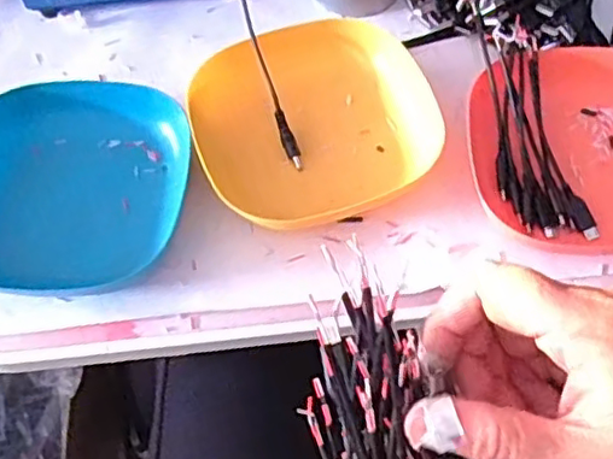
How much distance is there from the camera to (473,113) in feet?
1.425

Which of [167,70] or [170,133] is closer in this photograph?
[170,133]

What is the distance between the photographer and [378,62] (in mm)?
460

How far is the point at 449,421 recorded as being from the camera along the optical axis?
242 mm

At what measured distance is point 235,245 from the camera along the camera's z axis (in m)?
0.425

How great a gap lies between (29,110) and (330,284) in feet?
0.709

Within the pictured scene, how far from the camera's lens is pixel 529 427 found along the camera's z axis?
0.785 ft

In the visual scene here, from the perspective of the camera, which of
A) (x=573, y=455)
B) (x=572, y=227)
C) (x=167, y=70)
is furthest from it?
(x=167, y=70)

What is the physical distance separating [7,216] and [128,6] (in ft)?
0.600

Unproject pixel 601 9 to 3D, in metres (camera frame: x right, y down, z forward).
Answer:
(0.204, -0.152, 0.499)

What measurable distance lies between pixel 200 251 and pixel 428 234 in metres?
0.131

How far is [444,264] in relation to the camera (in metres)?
0.406

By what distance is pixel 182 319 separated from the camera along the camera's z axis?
402mm

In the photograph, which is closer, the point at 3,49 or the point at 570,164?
the point at 570,164

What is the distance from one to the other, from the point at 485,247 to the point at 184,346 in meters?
0.175

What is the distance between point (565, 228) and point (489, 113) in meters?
0.082

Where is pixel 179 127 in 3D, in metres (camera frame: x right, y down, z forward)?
(-0.076, -0.061, 0.444)

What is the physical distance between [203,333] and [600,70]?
286 mm

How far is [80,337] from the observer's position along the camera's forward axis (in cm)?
40.1

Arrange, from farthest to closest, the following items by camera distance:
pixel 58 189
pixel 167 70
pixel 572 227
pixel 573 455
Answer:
pixel 167 70 → pixel 58 189 → pixel 572 227 → pixel 573 455

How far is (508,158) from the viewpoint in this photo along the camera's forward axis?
422 mm

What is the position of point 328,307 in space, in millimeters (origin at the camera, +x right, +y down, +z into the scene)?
(12, 41, 380)

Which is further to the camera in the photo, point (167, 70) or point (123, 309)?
point (167, 70)
